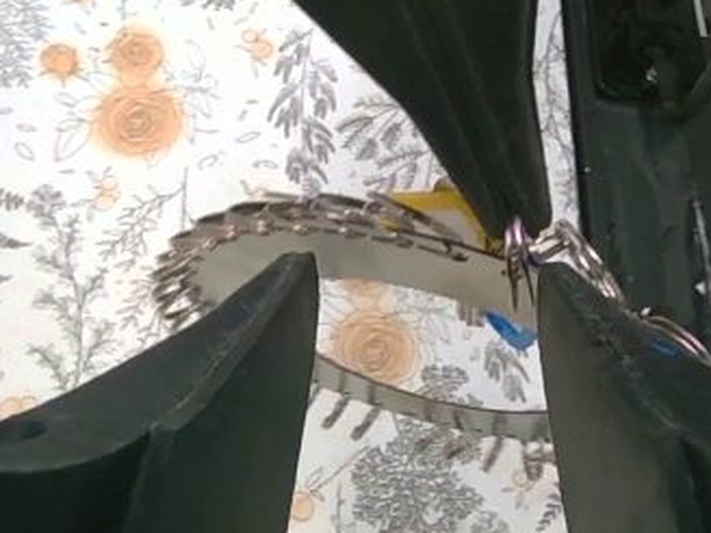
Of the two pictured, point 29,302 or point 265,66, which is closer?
point 29,302

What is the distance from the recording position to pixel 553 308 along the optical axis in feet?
0.423

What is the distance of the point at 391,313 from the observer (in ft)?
1.398

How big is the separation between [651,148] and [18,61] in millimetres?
350

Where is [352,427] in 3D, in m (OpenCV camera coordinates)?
(-0.001, 0.074, 0.407)

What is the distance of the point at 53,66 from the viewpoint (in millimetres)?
458

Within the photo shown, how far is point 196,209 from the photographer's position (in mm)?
436

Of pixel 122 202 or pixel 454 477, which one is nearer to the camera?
pixel 454 477

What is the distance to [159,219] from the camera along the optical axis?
0.434 meters

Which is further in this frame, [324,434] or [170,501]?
[324,434]

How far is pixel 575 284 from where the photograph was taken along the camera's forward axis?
0.412 feet

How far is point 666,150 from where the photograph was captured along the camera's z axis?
0.469 m

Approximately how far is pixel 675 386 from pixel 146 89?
411mm

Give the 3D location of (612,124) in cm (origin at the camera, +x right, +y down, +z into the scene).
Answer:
(14.7, -8.1, 47.2)

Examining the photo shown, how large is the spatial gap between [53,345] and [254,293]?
1.025ft

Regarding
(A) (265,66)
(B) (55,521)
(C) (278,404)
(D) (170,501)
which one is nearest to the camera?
(B) (55,521)

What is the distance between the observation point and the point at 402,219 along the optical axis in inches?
6.64

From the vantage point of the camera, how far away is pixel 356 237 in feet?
0.571

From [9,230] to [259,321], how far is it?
35.2 centimetres

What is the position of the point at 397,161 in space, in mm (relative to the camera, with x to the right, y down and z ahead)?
(23, -57, 454)

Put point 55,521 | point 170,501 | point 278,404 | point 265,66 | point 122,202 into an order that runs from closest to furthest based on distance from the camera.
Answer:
1. point 55,521
2. point 170,501
3. point 278,404
4. point 122,202
5. point 265,66

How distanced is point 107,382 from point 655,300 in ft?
1.283

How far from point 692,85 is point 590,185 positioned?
0.093 metres
